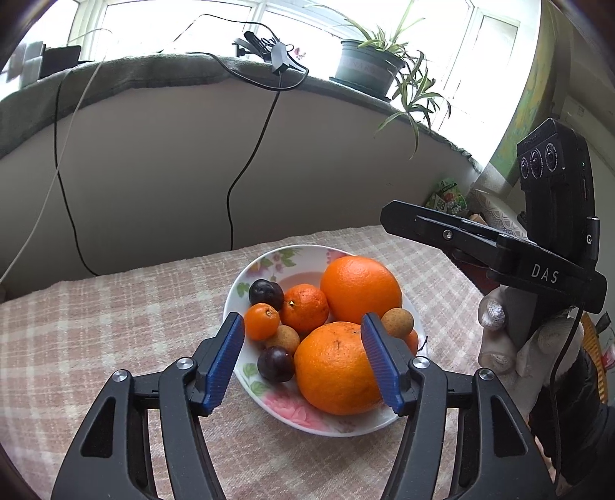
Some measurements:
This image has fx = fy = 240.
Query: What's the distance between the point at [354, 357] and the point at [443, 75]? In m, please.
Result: The direct distance between the point at [354, 357] and the point at [443, 75] works out to 2.140 m.
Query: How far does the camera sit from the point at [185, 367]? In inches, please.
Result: The distance between the lens and the point at [185, 367] is 2.7 in.
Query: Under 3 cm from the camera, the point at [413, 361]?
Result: no
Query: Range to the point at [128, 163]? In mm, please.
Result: Along the camera's viewing axis, the point at [128, 163] is 214 mm out.
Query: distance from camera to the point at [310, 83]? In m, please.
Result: From the lens, the point at [310, 83] is about 0.276 m away.
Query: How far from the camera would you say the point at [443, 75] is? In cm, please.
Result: Along the camera's viewing axis, the point at [443, 75] is 120.8 cm out.
